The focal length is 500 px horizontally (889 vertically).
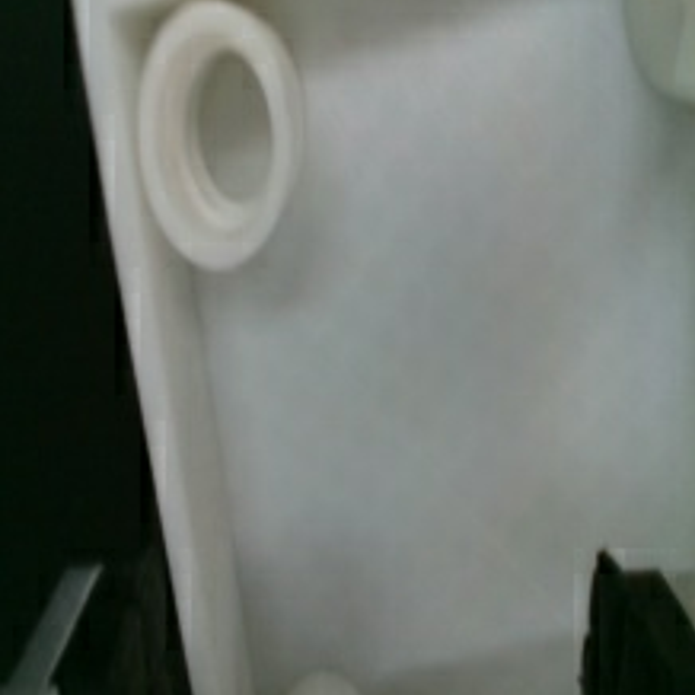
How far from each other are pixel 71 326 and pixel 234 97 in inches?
2.44

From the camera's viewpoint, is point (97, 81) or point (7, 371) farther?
point (7, 371)

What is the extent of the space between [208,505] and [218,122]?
0.193 ft

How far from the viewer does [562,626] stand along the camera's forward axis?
0.512 ft

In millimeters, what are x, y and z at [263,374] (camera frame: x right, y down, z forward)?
(-24, 4, 145)

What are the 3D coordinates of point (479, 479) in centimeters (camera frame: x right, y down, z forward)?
(3.9, 2.2, 14.9)

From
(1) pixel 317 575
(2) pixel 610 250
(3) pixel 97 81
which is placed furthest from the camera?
(1) pixel 317 575

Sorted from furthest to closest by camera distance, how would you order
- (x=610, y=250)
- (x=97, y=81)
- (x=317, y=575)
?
(x=317, y=575)
(x=610, y=250)
(x=97, y=81)

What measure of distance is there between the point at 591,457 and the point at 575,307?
2.6 cm

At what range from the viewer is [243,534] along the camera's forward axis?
0.154m

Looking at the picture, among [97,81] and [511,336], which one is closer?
[97,81]

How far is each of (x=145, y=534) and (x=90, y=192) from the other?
0.060 metres

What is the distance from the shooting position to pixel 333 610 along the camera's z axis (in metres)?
0.158

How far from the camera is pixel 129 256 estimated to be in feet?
0.381

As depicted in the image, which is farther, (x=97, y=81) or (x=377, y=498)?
(x=377, y=498)

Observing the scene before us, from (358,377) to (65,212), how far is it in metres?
0.086

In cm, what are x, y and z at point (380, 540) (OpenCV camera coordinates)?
(1.0, 3.3, 15.3)

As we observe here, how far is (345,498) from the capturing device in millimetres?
151

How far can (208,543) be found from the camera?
13.9 cm

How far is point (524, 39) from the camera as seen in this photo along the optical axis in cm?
12.8

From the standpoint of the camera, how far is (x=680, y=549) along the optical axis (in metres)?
0.150

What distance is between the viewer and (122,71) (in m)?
0.111
